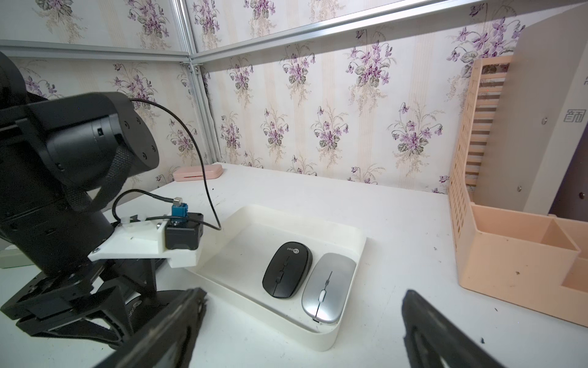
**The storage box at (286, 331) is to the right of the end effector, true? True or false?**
False.

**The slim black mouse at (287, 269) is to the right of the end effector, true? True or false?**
False.

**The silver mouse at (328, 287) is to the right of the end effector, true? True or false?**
True.

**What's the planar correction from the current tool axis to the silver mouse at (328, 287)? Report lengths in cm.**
Right 4.4 cm; down 16.2 cm.

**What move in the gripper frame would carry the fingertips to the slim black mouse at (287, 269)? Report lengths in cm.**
Left 1.4 cm; down 16.1 cm; forward 16.3 cm.

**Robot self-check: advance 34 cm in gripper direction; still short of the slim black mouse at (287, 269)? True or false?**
False.

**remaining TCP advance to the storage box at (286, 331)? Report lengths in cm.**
Roughly 8.3 cm.

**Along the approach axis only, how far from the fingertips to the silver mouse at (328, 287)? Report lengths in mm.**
Roughly 135 mm.

